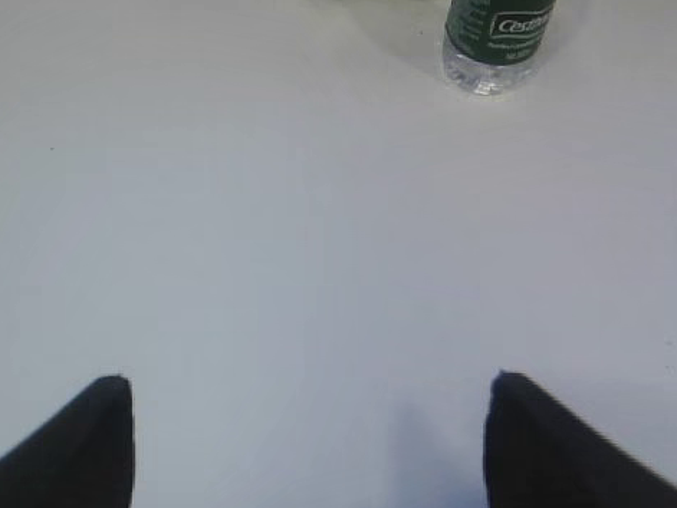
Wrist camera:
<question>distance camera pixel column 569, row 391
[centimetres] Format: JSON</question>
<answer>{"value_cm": 35.6}</answer>
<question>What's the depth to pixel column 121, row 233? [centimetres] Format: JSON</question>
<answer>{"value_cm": 39.1}</answer>
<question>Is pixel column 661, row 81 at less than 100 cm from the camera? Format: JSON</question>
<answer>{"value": true}</answer>
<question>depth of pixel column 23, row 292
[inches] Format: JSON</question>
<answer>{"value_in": 14.5}</answer>
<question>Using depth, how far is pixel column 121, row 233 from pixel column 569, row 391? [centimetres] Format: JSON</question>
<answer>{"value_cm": 25.0}</answer>
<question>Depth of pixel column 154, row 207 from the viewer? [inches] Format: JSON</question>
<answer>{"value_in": 15.8}</answer>
